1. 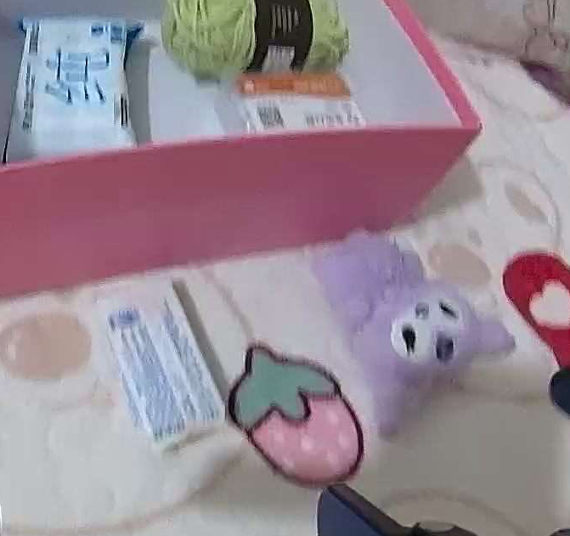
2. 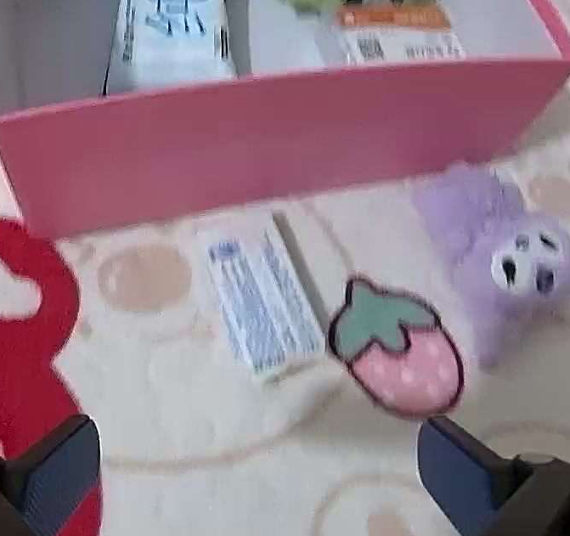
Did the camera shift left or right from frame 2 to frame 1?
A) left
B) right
B
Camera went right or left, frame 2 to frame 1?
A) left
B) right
B
